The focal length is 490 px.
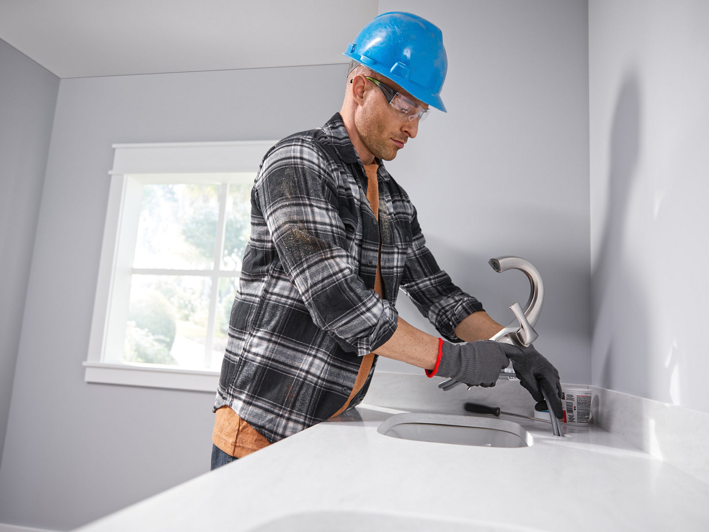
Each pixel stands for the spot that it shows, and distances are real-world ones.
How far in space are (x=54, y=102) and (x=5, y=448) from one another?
191 cm

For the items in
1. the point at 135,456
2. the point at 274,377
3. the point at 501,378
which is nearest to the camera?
the point at 274,377

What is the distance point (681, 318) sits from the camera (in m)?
0.74

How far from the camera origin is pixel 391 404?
131cm

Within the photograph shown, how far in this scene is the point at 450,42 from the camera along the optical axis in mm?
1520

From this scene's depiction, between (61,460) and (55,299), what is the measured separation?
838 millimetres

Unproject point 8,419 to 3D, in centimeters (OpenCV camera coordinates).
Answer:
(-183, 81, 261)

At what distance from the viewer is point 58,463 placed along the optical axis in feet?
8.29

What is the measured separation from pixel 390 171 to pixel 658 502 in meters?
1.14

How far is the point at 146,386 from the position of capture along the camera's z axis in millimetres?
2488

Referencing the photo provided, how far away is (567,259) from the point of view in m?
1.34

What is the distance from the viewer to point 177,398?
245 centimetres

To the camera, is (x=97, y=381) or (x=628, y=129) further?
(x=97, y=381)

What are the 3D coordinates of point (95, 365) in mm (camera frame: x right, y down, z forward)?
(-1337, 512, 2532)

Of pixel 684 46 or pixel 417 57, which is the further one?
pixel 417 57

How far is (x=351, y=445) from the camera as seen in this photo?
706mm

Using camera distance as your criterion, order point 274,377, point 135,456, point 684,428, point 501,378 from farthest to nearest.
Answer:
point 135,456 > point 501,378 > point 274,377 > point 684,428

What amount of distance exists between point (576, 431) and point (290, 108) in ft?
7.00

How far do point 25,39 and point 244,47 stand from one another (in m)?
1.11

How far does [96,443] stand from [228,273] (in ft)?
3.55

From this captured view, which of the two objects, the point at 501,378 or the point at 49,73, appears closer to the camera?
the point at 501,378

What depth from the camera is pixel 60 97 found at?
2.85 m

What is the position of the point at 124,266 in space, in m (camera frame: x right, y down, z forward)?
(-1.27, 0.00, 2.70)
